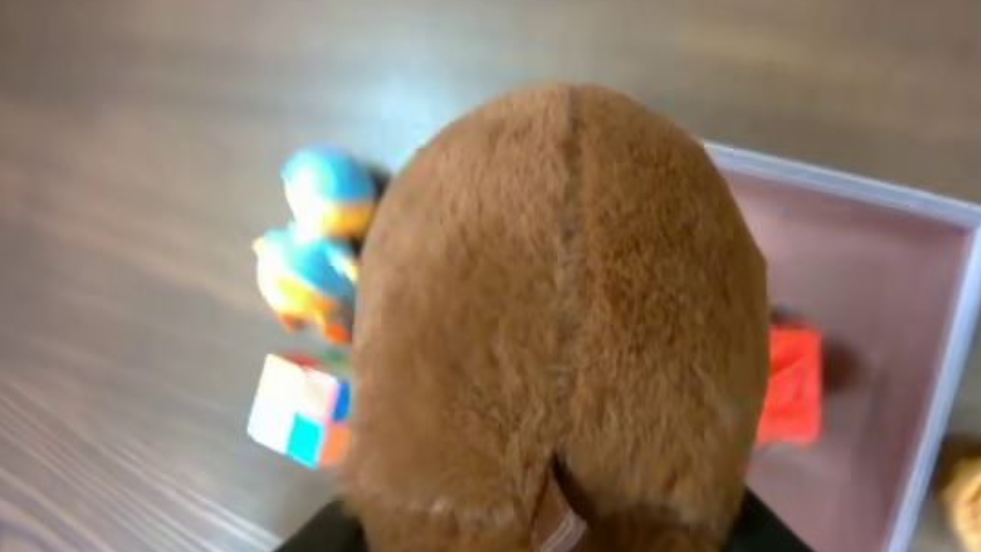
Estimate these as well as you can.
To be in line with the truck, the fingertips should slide 98 mm right.
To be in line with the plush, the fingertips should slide 1 mm right.
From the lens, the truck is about 244 mm away.
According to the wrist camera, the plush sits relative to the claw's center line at 29 mm up.
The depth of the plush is 79 mm.
